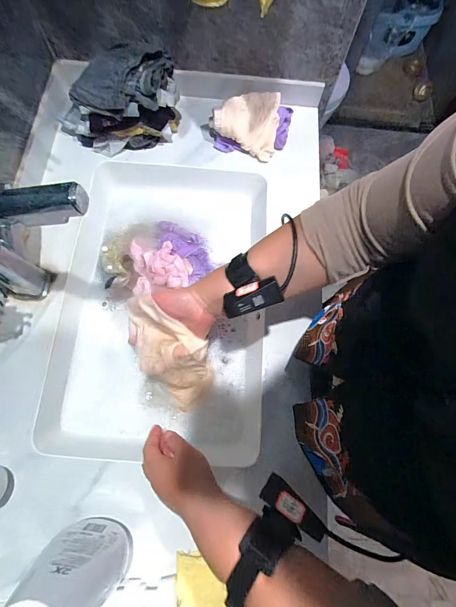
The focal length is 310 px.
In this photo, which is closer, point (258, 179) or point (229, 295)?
point (229, 295)

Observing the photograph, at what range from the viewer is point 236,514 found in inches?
12.59

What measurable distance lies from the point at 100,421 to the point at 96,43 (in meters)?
0.690

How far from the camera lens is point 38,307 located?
0.521 m

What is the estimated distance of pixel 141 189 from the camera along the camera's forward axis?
664 mm

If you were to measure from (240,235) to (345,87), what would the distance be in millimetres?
927

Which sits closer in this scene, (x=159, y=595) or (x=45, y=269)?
(x=159, y=595)

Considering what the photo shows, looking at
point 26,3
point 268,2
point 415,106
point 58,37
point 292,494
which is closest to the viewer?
point 292,494

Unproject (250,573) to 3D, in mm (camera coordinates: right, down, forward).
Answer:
(20, 241, 278)

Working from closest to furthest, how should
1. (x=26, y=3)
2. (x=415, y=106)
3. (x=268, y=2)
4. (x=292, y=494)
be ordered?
(x=292, y=494)
(x=268, y=2)
(x=26, y=3)
(x=415, y=106)

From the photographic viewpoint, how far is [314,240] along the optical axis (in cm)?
36.1

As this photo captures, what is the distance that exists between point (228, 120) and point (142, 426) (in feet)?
1.877

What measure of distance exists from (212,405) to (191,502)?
0.217 meters

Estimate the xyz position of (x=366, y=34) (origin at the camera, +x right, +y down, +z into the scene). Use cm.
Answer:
(68.1, -132.3, 153.4)

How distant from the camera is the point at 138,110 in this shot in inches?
21.31

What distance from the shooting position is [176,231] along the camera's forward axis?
0.643m

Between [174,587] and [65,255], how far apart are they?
1.705 feet

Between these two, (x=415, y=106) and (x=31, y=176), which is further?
(x=415, y=106)

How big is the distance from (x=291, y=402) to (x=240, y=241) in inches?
15.84

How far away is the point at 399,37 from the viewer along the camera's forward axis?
1.713 metres

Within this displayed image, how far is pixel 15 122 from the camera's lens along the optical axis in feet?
1.730

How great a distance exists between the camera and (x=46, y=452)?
460 mm

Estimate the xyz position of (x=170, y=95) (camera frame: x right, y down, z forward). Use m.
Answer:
(-0.103, -0.373, 0.559)
